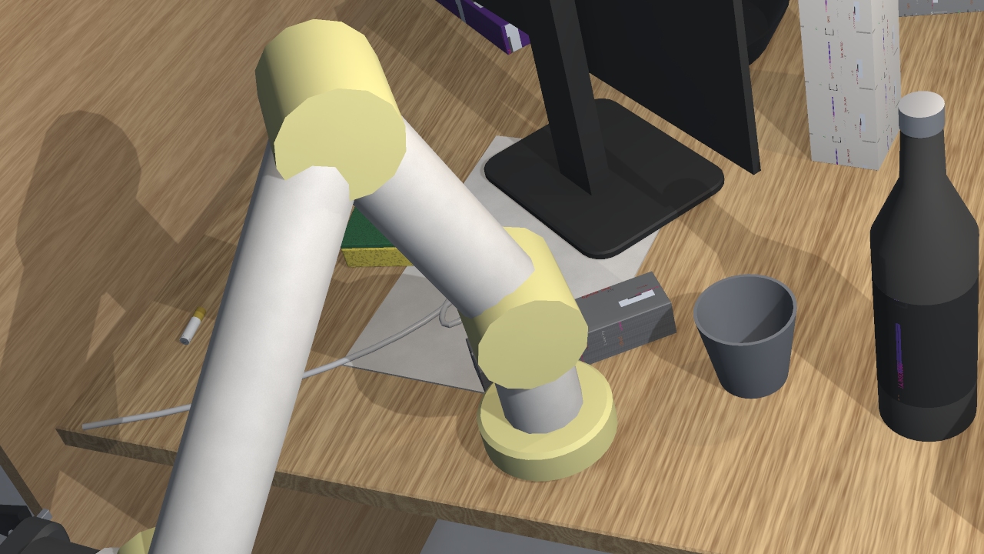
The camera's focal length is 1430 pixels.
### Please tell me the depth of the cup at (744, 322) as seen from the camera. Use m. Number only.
1.22

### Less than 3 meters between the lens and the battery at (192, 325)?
yep

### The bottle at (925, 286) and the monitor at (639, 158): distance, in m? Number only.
0.48

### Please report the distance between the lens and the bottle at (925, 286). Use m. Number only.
1.02

